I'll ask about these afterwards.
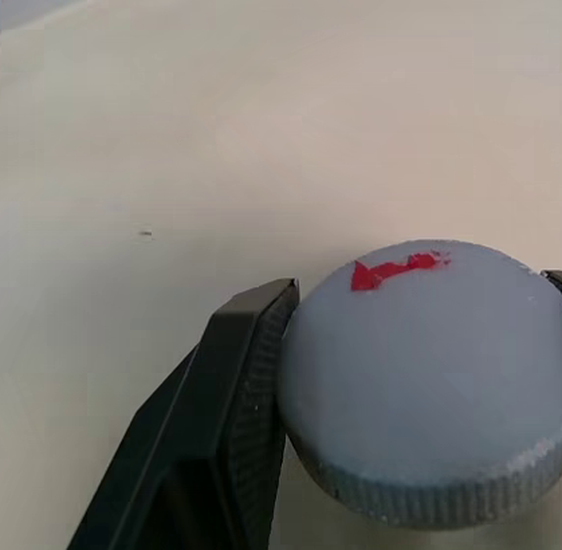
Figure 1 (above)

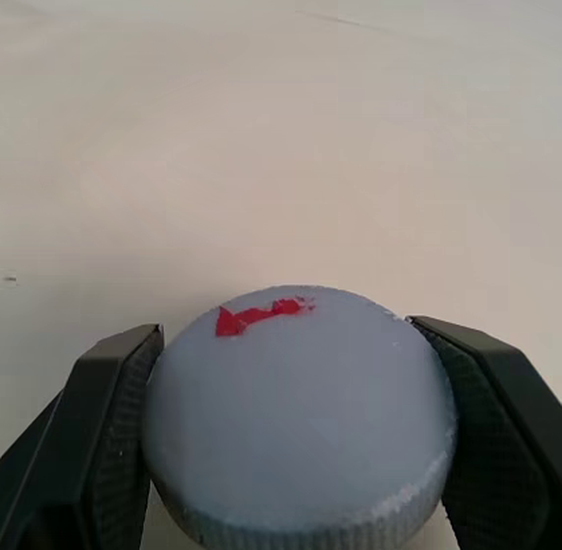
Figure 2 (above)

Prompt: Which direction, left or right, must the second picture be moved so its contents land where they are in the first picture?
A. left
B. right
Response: B

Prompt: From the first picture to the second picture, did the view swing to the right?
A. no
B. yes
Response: B

